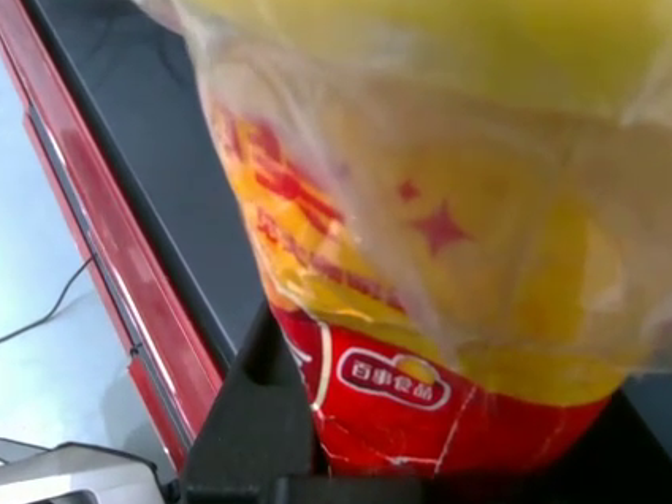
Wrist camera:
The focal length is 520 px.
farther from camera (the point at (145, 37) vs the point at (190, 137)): the point at (145, 37)
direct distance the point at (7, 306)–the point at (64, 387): 0.3 m
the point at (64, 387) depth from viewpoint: 1.3 m
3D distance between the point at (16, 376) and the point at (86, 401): 0.2 m
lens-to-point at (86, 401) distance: 1.3 m
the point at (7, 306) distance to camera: 1.4 m
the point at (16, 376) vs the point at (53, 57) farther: the point at (16, 376)
